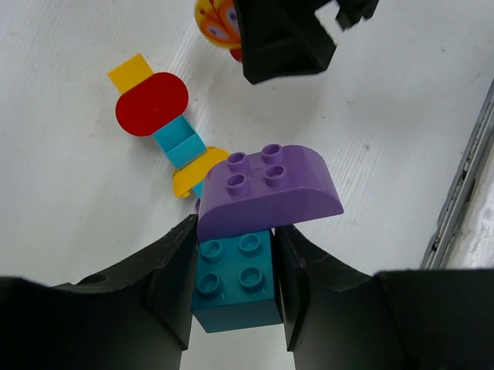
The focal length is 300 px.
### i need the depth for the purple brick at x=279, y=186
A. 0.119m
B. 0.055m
A

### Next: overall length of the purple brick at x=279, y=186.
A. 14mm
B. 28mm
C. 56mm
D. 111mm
C

